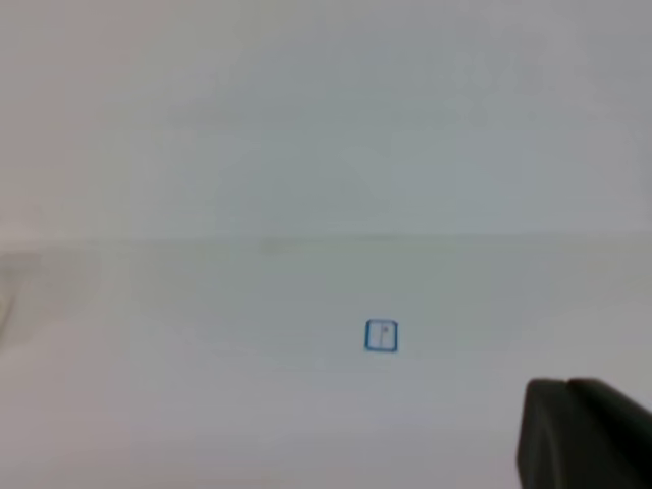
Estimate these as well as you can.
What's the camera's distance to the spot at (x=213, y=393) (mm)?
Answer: 429 millimetres.
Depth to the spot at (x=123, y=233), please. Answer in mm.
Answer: 589 millimetres.
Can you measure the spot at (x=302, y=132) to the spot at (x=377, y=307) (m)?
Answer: 0.165 metres.
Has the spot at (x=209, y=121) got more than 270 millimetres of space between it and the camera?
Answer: Yes.
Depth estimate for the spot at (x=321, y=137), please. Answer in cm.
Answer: 54.3 centimetres.
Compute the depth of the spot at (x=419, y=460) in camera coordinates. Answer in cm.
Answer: 39.0 centimetres.
